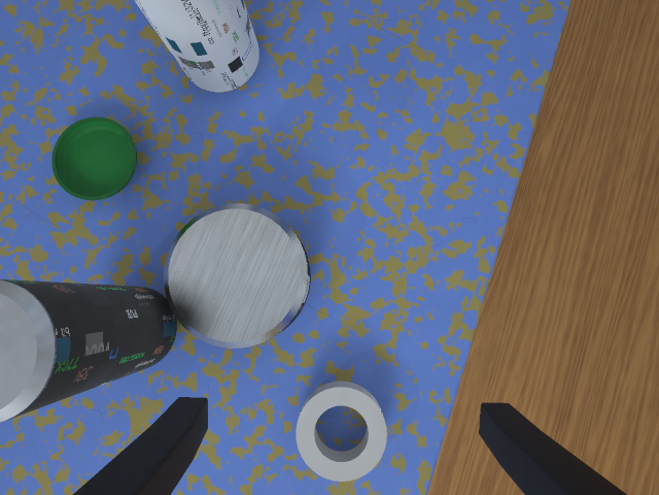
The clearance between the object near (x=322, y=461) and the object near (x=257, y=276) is 4.2 cm.
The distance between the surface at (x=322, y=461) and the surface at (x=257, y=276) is 11.4 cm.
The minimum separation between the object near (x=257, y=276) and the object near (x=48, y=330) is 0.8 cm.
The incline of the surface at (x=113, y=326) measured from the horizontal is 90°.
